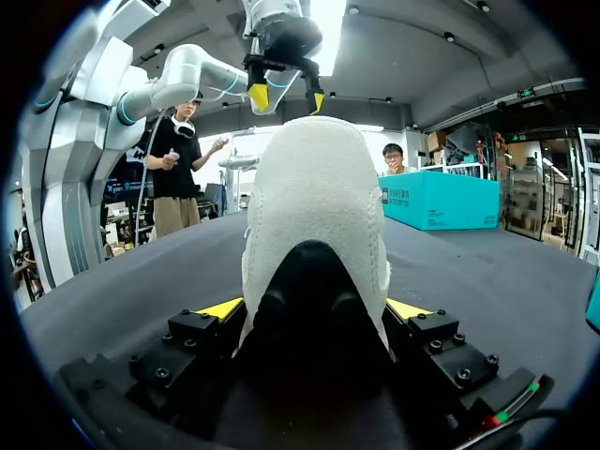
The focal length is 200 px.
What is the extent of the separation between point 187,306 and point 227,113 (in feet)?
19.101

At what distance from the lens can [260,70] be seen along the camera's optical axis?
21.1 cm

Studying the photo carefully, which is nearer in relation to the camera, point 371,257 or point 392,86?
point 371,257

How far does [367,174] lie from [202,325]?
9.0 centimetres

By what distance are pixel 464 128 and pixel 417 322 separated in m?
3.830

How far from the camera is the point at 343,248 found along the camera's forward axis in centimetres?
7.2

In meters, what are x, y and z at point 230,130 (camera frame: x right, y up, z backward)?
(-2.277, 2.694, -4.472)

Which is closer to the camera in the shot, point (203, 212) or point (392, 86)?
point (203, 212)

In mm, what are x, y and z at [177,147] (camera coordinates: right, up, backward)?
(-918, 557, -1000)

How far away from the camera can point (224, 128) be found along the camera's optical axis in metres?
4.450

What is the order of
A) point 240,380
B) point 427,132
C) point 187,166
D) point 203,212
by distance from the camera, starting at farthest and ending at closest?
point 427,132
point 203,212
point 187,166
point 240,380

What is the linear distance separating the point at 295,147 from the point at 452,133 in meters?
3.947

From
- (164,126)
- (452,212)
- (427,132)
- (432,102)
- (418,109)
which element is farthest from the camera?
(427,132)

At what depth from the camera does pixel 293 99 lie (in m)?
4.343

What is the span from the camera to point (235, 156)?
5.937ft

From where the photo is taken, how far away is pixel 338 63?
2810 mm

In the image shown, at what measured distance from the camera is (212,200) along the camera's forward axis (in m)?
2.191

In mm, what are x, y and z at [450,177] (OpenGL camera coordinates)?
(322, 126, -374)

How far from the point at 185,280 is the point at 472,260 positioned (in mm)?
376

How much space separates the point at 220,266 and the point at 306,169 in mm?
211

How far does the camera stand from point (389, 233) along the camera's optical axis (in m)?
0.396

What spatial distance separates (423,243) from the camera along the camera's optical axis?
0.315 metres
